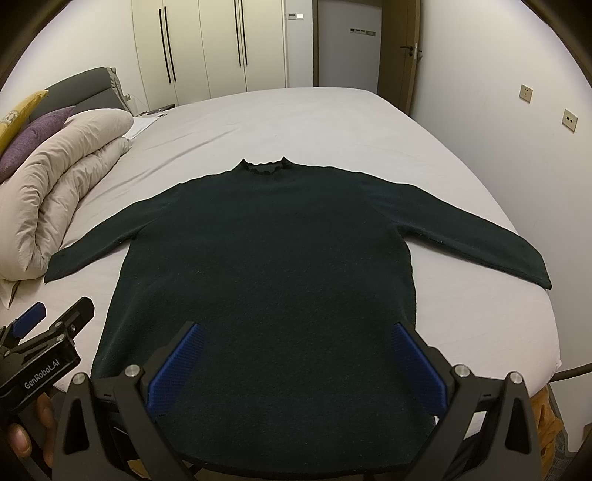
I'd like to know the distance between the spot at (202, 274) and the spot at (231, 349). (Unit: mm) 114
How far back from the lens is the spot at (420, 201), in mm? 384
which one is more distant the spot at (371, 350) or the spot at (105, 203) spot at (105, 203)
Tell me how far into the scene the spot at (231, 349) sits, measured from the camera. (Unit: mm) 224
Find the distance between the spot at (202, 274) and the camera. (Unit: mm) 287
